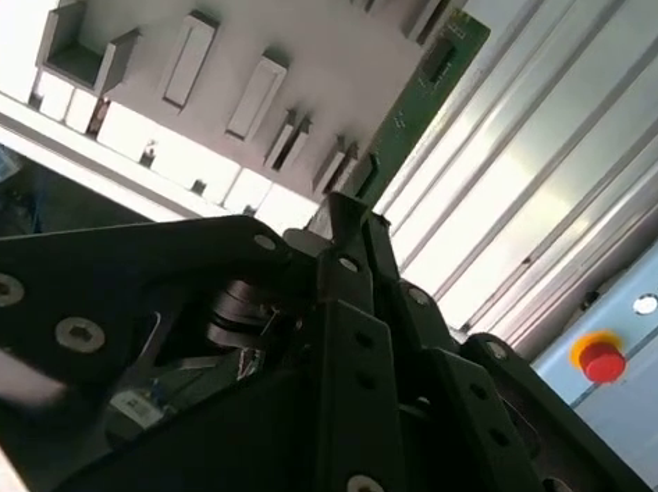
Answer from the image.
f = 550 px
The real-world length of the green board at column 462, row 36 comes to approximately 5.9 centimetres.
